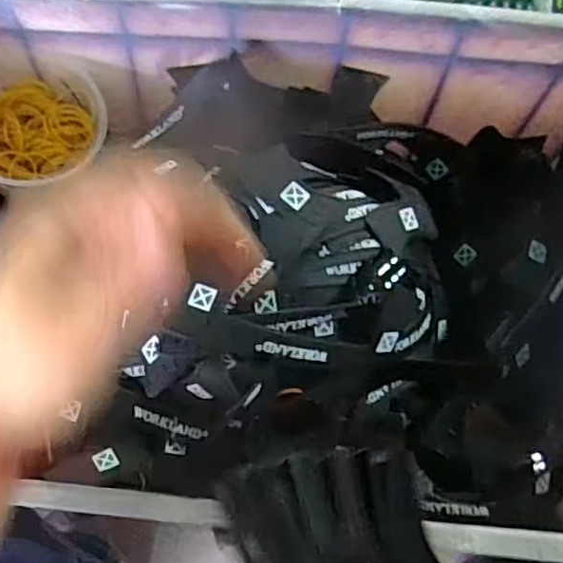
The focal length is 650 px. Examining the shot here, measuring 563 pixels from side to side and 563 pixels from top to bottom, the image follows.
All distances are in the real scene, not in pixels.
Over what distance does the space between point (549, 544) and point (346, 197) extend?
0.248 meters

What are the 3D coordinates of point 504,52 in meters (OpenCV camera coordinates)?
(0.153, -0.152, 0.507)

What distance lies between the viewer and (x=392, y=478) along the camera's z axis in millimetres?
232

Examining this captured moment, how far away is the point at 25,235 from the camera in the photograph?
0.224m

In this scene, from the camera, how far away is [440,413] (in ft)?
1.514

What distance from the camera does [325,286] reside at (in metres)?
0.428

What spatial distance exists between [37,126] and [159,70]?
0.104 metres

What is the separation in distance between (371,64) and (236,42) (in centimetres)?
10.1

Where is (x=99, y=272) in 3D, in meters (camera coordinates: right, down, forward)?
(-0.061, -0.001, 0.212)

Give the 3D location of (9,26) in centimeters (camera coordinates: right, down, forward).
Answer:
(-20.2, -18.1, 49.6)

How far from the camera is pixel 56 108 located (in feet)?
1.716

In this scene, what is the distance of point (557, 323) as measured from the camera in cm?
50.2

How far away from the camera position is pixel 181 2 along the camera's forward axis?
1.557 feet

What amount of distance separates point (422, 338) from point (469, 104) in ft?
0.631

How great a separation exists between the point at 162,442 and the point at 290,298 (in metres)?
0.133

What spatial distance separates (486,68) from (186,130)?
232 mm

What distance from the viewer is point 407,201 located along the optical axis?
0.482m

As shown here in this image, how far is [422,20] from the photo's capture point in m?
0.489
